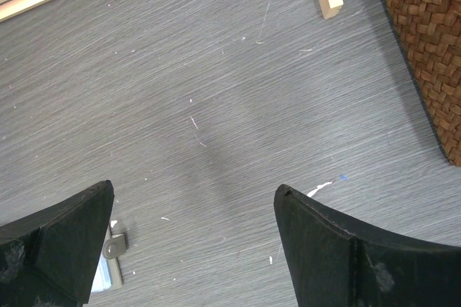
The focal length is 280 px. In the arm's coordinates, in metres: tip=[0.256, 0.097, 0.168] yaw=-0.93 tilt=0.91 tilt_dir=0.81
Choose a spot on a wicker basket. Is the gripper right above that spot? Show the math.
Wicker basket: at (431, 22)
Going straight down, the gripper lands at: (224, 175)
Error right in the image ≈ 0.168 m
Error up in the image ≈ 0.124 m
Image right, in the arm's axes = (cos(yaw), sin(yaw)) = (cos(-0.93), sin(-0.93)) = (0.598, -0.802)
Image up, in the arm's axes = (-sin(yaw), cos(yaw)) = (0.802, 0.598)
Move = error right · image right + error up · image up = 0.168 · (0.598, -0.802) + 0.124 · (0.802, 0.598) = (0.200, -0.061) m
Target = tip + move = (0.256, 0.097) + (0.200, -0.061) = (0.456, 0.036) m
Length of the move = √(0.200² + (-0.061)²) = 0.209 m
Lined up (within 0.02 m)? 0.209 ≥ 0.02, so no
